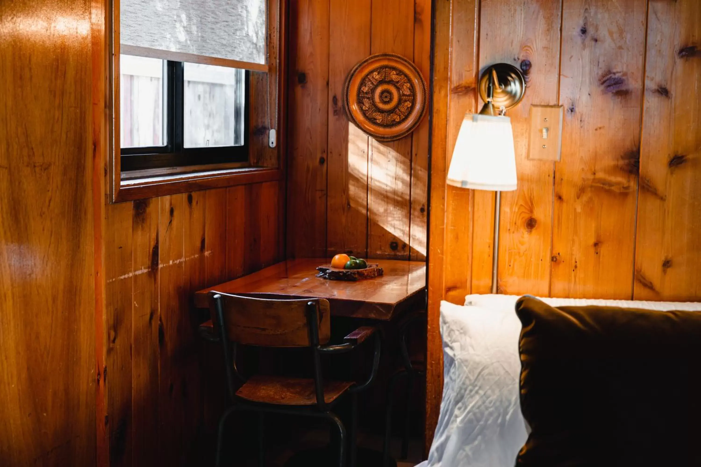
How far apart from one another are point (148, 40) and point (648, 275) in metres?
1.85

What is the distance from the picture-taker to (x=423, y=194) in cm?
346

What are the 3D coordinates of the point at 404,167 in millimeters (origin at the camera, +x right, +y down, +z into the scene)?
(260, -315, 3480)

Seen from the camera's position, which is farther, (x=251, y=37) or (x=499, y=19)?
(x=251, y=37)

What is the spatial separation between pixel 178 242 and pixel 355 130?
1178mm

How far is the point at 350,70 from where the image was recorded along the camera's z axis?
3.49 meters

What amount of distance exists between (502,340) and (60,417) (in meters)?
1.28

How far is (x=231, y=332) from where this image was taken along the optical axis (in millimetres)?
2396

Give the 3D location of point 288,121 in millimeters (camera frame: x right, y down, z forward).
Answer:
(-306, -551, 3578)

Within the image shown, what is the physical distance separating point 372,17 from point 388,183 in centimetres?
79

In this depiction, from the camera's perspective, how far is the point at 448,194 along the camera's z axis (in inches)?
80.7

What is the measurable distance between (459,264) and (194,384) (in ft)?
4.34

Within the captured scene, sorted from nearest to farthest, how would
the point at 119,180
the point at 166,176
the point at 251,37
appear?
the point at 119,180 < the point at 166,176 < the point at 251,37

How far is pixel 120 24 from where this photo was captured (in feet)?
8.19

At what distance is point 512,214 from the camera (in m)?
2.01

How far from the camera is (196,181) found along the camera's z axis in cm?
280

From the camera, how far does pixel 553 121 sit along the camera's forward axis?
195 cm

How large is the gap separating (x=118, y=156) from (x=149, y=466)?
43.9 inches

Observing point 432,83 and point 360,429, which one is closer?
point 432,83

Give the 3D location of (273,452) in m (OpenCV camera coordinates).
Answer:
(-0.34, 0.96, 3.20)

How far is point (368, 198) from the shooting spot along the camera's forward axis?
140 inches

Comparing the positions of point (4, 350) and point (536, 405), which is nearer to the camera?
point (536, 405)

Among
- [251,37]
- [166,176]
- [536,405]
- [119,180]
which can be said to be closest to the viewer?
[536,405]
